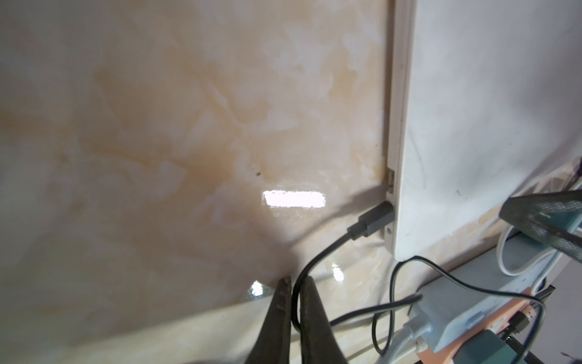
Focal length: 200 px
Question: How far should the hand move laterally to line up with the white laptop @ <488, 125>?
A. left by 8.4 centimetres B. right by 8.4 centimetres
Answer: B. right by 8.4 centimetres

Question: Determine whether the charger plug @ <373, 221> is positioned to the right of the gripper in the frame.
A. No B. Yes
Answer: B. Yes

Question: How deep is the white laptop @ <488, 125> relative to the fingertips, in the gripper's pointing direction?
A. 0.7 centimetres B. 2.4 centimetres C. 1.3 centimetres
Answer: B. 2.4 centimetres

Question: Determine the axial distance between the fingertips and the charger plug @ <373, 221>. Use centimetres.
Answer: 0.6 centimetres

